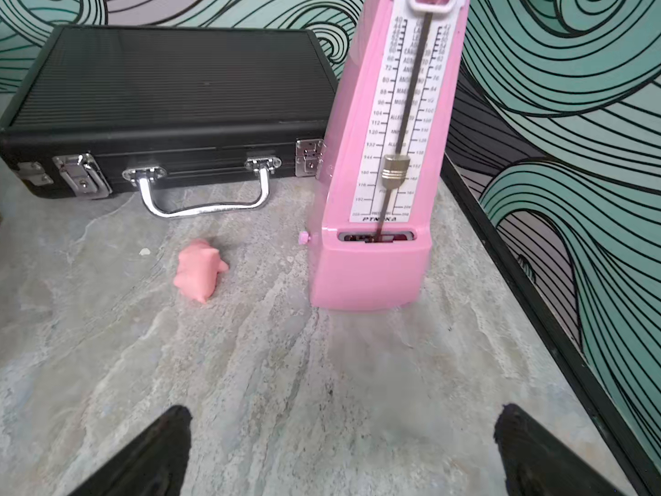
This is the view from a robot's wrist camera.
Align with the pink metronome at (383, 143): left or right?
right
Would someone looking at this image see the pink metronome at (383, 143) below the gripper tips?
no
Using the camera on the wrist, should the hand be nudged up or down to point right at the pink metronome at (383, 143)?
up
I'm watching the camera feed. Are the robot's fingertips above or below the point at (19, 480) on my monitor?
above
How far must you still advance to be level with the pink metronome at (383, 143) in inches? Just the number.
5.0
